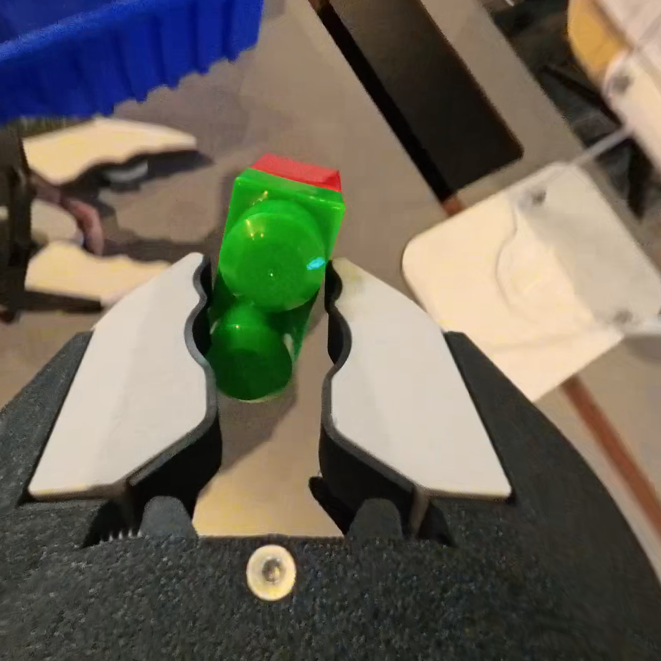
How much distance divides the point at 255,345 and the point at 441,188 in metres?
0.348

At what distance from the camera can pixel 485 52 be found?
42.8cm

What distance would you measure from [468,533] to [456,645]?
0.016 m

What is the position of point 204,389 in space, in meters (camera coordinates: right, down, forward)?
(-0.024, 0.011, 0.076)

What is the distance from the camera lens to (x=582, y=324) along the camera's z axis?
0.404 m

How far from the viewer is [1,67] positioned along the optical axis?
0.678ft

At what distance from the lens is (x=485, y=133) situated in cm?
41.3

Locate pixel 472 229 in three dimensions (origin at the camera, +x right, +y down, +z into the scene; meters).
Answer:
(0.125, -0.096, 0.390)

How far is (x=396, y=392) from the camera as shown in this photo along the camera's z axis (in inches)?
3.21

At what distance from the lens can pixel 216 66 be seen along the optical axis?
1.134 feet

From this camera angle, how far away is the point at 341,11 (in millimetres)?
389

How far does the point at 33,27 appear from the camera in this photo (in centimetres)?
29.8

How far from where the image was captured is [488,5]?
4.728 feet

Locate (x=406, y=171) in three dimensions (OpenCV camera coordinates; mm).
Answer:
(67, -153, 384)

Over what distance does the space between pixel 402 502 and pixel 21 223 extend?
0.236 m
